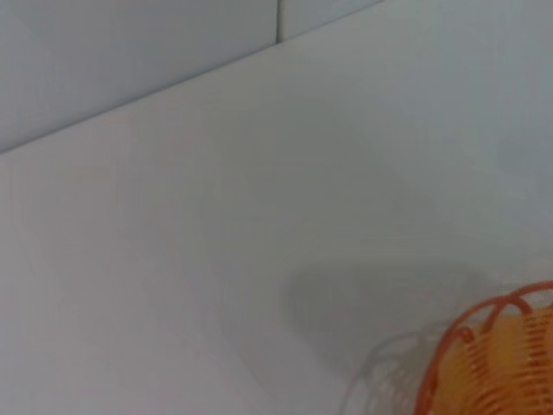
**Question:** What's the depth to pixel (292, 112)?
1) 0.36m 2) 0.19m
**Answer:** 1)

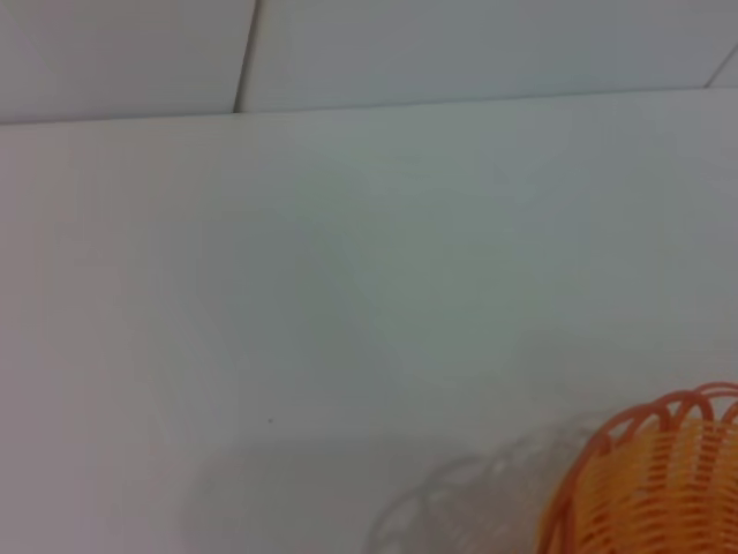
**Question:** What's the depth to pixel (438, 341)?
1) 0.30m 2) 1.34m 3) 0.64m 4) 0.14m
**Answer:** 1)

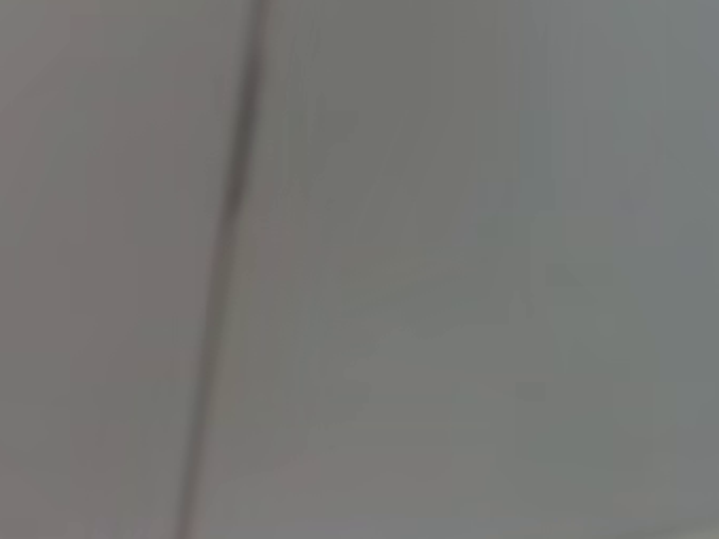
**Question:** What's the depth to pixel (471, 259)?
1) 0.28m 2) 0.83m 3) 0.49m 4) 1.43m
**Answer:** 3)

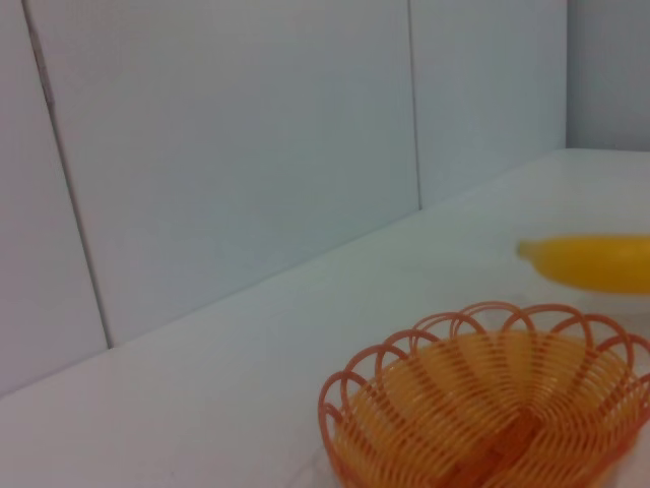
**Question:** What's the depth to pixel (559, 43)?
1) 0.89m 2) 0.49m
**Answer:** 1)

